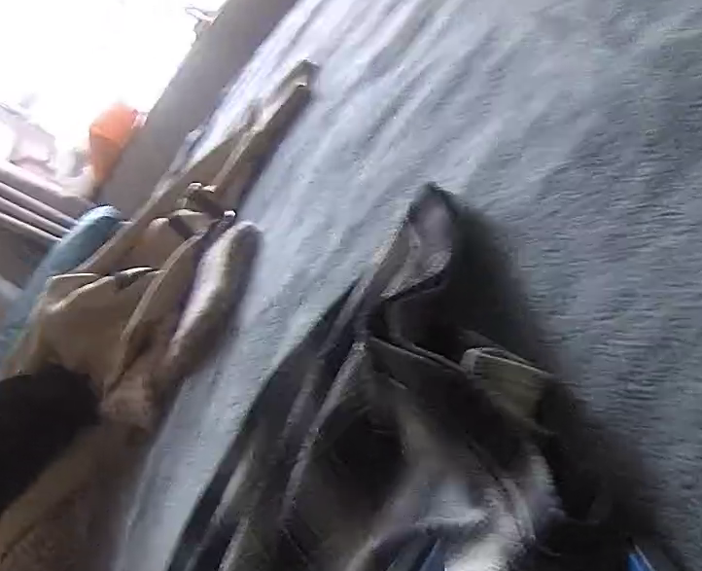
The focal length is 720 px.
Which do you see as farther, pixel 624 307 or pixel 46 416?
pixel 46 416

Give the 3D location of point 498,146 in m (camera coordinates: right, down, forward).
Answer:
(0.056, -0.056, 0.282)

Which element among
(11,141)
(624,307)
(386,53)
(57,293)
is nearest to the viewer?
(624,307)

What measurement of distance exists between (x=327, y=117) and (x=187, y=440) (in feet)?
0.933

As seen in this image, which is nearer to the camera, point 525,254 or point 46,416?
point 525,254

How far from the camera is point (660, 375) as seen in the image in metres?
0.144

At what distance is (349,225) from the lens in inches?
15.56

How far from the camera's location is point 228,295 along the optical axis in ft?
1.817

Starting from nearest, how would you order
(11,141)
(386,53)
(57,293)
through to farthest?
(386,53) < (57,293) < (11,141)

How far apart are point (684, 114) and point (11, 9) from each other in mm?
2828

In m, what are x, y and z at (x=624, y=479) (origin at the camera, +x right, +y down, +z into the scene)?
(0.054, 0.038, 0.134)

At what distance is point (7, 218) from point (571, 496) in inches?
97.90

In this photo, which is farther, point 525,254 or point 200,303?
point 200,303

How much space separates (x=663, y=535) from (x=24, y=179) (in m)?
2.677

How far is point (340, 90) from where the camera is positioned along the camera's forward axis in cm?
60.7

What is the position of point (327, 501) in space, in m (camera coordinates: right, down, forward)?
(-0.008, 0.058, 0.194)

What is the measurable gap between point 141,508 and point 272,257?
0.677 ft

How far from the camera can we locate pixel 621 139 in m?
0.208

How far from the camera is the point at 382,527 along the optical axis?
17.6 cm

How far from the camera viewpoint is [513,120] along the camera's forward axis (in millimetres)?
285

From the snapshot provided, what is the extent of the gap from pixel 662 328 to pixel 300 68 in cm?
71.1

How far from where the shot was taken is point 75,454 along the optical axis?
67.0 cm

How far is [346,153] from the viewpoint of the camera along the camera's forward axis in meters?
0.478
